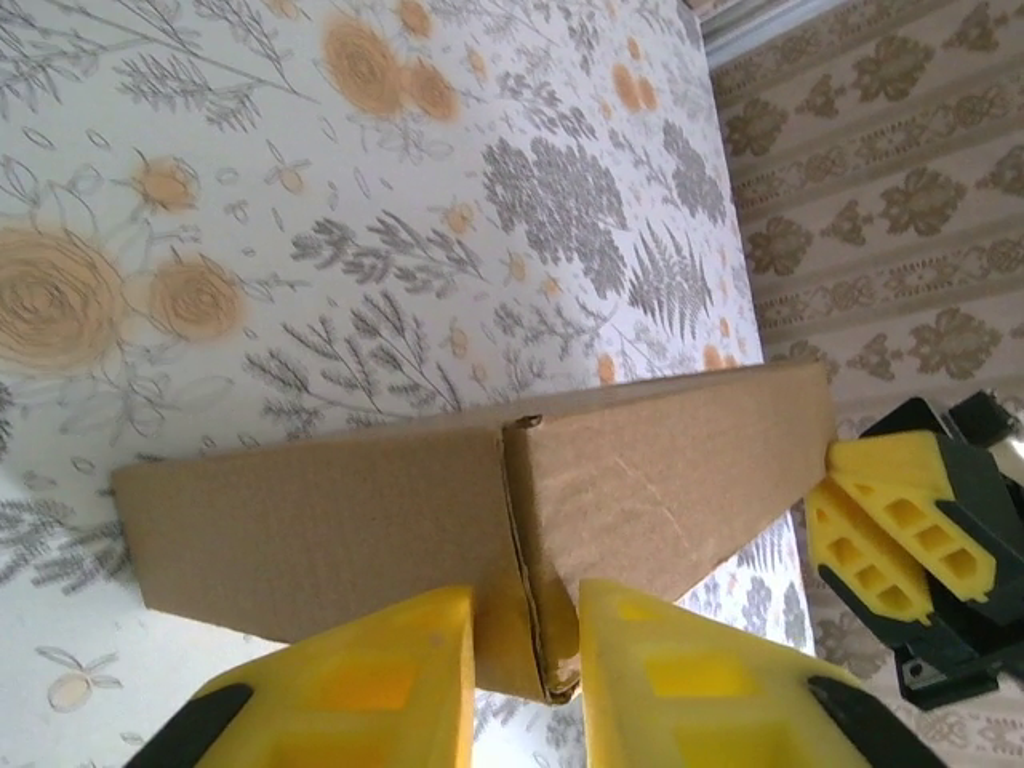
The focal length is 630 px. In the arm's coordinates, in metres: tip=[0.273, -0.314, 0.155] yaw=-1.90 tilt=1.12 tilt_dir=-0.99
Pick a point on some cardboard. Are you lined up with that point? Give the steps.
Cardboard: pixel (631, 484)
Where the gripper would land if lowered straight down: (526, 613)
Gap right in the image ≈ 0.020 m
Gap up in the image ≈ 0.022 m
Image right, in the arm's axes = (cos(yaw), sin(yaw)) = (cos(-1.90), sin(-1.90)) = (-0.323, -0.946)
Image up, in the arm's axes = (-sin(yaw), cos(yaw)) = (0.946, -0.323)
Move = gap right × image right + gap up × image up = 0.020 × (-0.323, -0.946) + 0.022 × (0.946, -0.323) = (0.014, -0.026) m
Goal = tip + move = (0.273, -0.314) + (0.014, -0.026) = (0.287, -0.340) m
Length of the move = √(0.014² + (-0.026)²) = 0.030 m
Lined up (within 0.02 m)? 0.030 ≥ 0.02, so no
